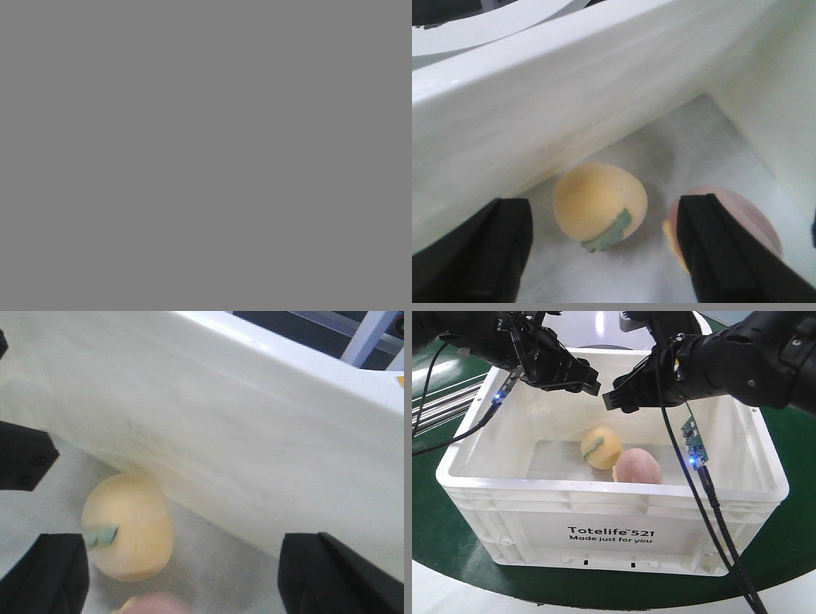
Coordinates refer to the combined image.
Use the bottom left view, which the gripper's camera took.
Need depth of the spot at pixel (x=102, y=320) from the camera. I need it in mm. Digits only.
164

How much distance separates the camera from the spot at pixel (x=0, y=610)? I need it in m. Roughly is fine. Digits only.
0.08

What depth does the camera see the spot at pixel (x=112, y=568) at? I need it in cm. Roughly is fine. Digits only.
27

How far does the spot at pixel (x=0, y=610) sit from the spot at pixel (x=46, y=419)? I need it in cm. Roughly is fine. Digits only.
29

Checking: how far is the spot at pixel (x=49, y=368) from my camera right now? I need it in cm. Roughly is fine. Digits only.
26

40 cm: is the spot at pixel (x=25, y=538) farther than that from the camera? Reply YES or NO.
NO

